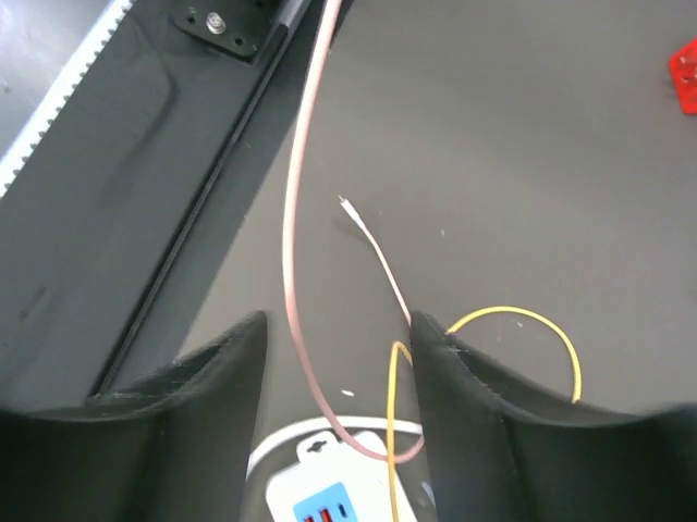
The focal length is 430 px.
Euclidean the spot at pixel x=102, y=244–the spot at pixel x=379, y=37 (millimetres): 277
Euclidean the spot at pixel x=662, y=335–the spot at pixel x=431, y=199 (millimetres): 218
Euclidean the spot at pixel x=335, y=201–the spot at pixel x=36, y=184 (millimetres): 212
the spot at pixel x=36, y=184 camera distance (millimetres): 296
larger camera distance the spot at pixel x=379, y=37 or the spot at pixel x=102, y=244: spot at pixel x=379, y=37
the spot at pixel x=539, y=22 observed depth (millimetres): 392
